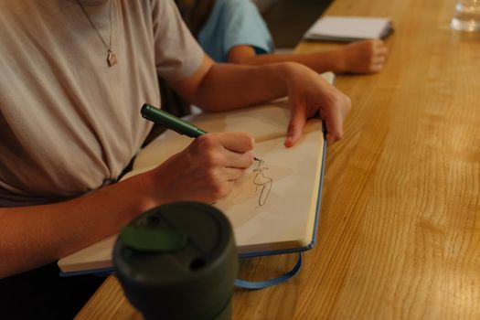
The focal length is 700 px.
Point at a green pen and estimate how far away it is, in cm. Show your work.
Position in the image: (172, 122)
Edges: (141, 109), (260, 160)
Size in pixels = sqrt((260 - 141)^2 + (160 - 109)^2) = 129 px
Real size: about 11.1 cm
Distance = focal length * real size / size in pixels = 700 * 11.1 / 129 = 60.2 cm
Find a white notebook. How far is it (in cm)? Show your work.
Position in the image: (253, 196)
Edges: (58, 261), (322, 157)
Size in pixels = sqrt((322 - 58)^2 + (261 - 157)^2) = 284 px
Real size: about 23.5 cm
Distance = focal length * real size / size in pixels = 700 * 23.5 / 284 = 57.9 cm
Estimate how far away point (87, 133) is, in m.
0.666
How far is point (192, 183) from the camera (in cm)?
57.7
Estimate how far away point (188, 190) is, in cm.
57.7
